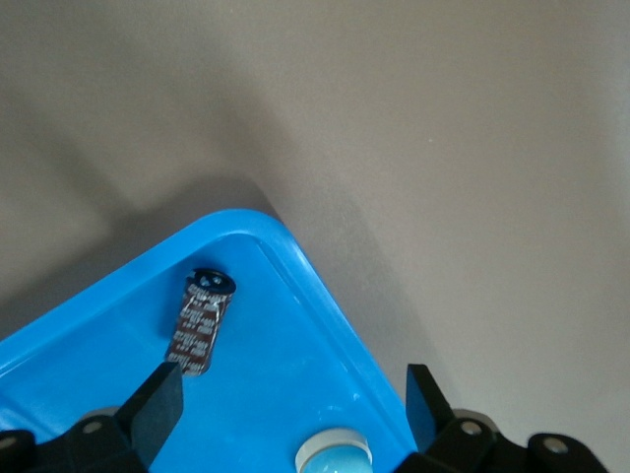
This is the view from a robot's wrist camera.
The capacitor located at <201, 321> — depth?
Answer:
222mm.
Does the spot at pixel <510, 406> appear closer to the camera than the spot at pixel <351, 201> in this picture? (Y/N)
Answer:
N.
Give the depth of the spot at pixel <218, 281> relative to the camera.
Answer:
230mm.
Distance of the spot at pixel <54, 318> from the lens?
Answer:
199mm.
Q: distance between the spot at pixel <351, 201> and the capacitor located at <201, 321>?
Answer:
117mm.
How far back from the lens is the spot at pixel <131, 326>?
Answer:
242mm.
